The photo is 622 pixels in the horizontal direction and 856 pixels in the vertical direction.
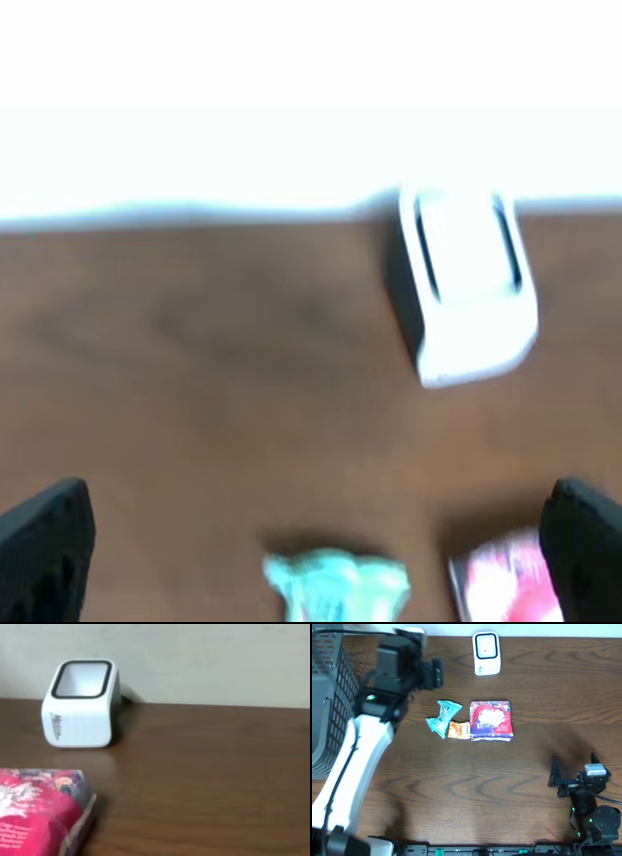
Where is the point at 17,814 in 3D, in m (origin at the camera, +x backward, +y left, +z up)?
(-0.293, 0.102, -0.058)

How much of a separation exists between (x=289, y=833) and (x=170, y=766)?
0.564ft

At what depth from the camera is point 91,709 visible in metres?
0.479

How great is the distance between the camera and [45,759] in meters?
0.491

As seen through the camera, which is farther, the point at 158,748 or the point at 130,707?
the point at 130,707

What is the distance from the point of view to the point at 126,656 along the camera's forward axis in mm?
602

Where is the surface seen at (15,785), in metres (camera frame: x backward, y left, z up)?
(-0.330, 0.116, -0.040)

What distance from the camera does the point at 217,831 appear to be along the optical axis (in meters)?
0.337

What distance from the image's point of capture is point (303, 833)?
0.321m

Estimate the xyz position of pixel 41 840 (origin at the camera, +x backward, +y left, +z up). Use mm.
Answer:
(-278, 81, -74)

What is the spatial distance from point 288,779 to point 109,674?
0.917 ft

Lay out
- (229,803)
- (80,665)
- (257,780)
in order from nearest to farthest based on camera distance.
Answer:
(229,803) < (257,780) < (80,665)

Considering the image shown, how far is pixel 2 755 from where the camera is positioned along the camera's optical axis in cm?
50.9

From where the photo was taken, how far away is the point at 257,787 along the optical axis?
0.394m

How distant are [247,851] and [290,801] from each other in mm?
88

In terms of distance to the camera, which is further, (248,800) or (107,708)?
(107,708)

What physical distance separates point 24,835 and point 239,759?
267 mm

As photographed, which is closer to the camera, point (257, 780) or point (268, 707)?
point (257, 780)

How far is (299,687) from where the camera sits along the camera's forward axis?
1.830ft

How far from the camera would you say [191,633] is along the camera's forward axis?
560 mm

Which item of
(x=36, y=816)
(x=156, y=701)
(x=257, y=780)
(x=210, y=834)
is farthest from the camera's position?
(x=156, y=701)

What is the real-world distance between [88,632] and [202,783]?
32.5 centimetres

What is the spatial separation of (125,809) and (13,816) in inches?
4.65
